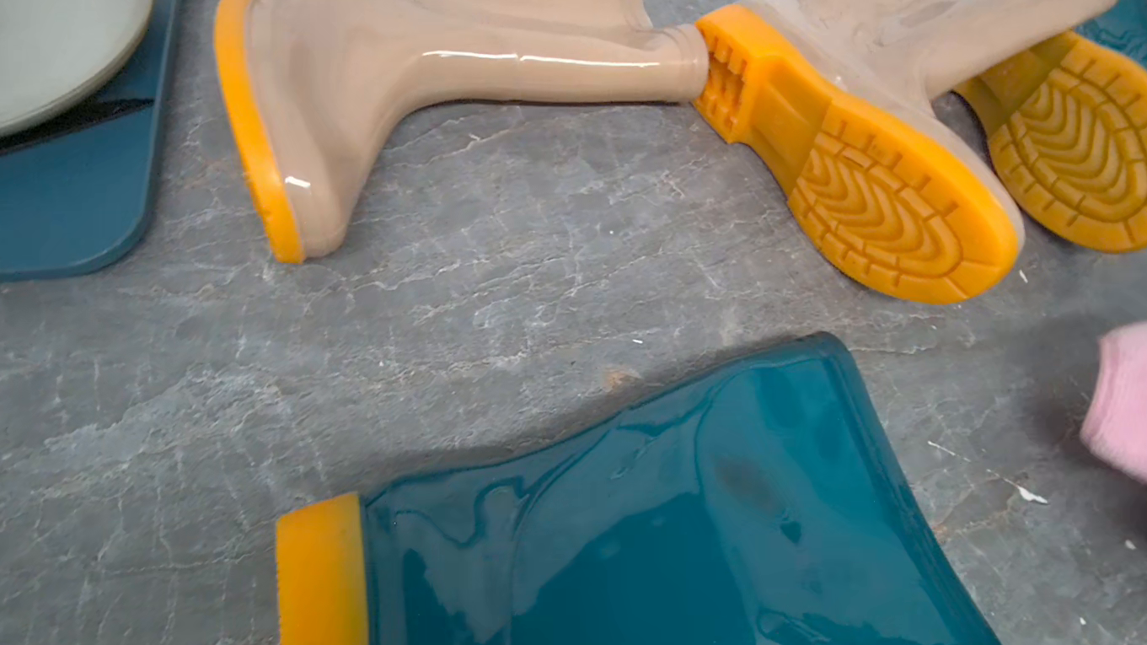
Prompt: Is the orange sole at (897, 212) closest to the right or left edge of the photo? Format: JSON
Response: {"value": "right"}

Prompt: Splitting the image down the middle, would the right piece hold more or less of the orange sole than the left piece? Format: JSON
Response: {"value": "more"}

